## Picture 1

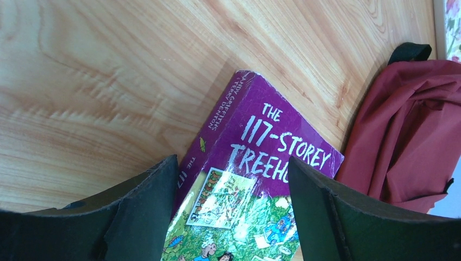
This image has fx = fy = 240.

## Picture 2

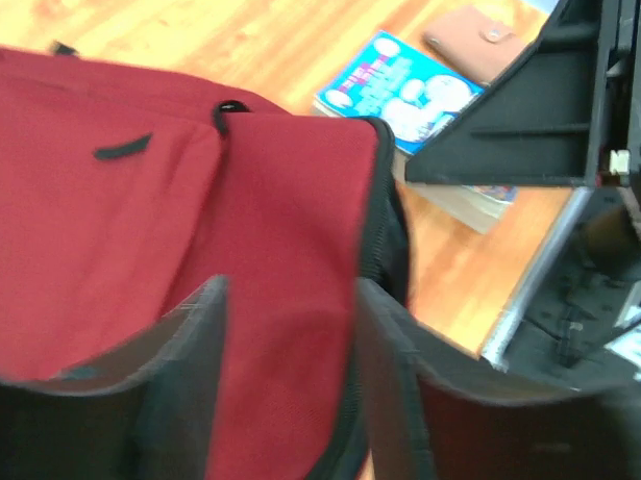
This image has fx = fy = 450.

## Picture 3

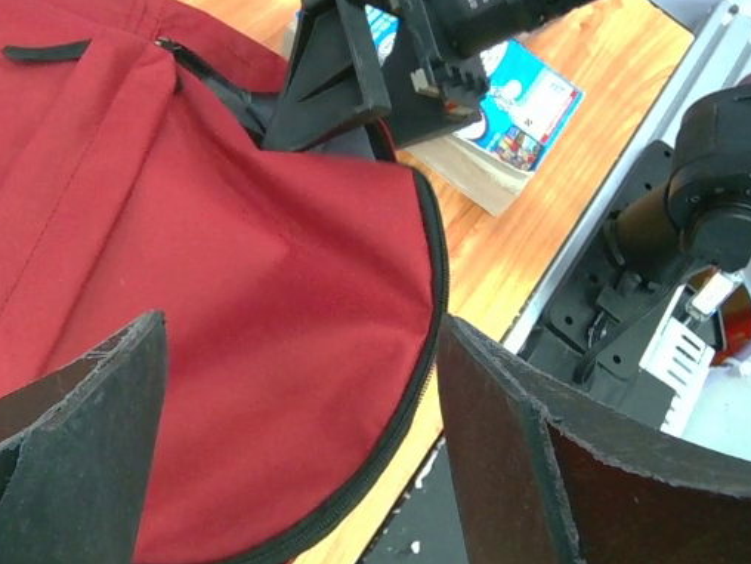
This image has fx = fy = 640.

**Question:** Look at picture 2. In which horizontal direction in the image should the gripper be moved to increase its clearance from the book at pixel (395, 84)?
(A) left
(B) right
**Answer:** A

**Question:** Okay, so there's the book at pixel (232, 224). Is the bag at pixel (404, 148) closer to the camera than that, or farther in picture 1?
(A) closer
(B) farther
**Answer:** B

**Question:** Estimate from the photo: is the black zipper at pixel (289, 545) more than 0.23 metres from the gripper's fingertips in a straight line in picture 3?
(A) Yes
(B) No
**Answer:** B

